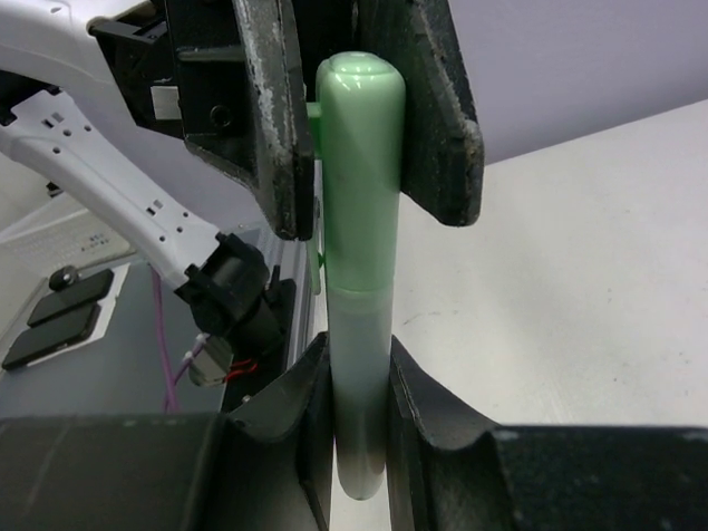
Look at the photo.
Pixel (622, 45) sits 0.579 m from the camera.
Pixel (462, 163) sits 0.058 m from the camera.
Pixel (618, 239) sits 0.468 m from the camera.
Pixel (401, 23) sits 0.069 m from the camera.
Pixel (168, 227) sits 0.411 m from the camera.
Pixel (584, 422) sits 0.349 m from the camera.
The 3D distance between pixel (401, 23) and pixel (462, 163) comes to 0.028 m.
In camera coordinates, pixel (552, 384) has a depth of 0.381 m.
